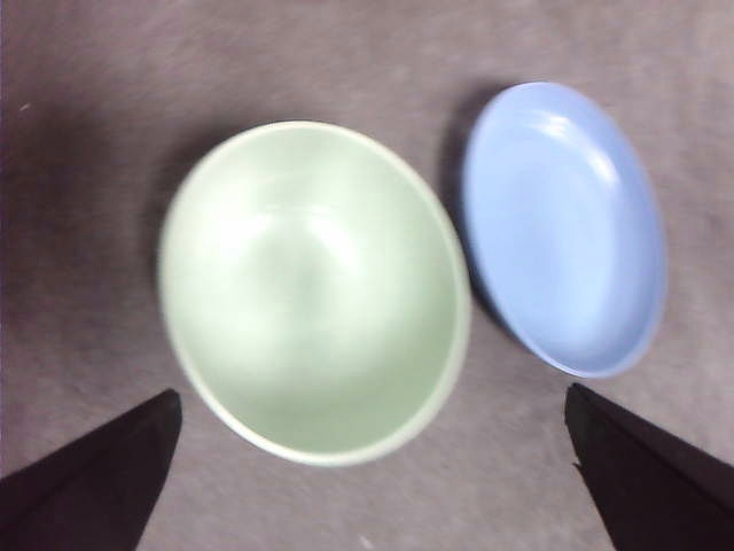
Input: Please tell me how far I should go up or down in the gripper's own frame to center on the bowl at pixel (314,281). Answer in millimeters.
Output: Down 24 millimeters.
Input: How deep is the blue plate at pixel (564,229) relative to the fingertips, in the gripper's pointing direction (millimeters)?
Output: 259 millimeters.
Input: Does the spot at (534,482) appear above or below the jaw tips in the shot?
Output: Below.
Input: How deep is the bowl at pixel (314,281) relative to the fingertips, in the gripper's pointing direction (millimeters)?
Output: 140 millimeters.
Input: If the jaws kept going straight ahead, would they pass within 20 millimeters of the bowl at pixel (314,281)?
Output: No.
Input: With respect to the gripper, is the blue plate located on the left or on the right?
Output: Right.
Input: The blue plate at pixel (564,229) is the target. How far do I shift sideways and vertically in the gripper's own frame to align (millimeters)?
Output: Right 135 millimeters, down 29 millimeters.
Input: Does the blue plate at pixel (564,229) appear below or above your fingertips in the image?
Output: Above.
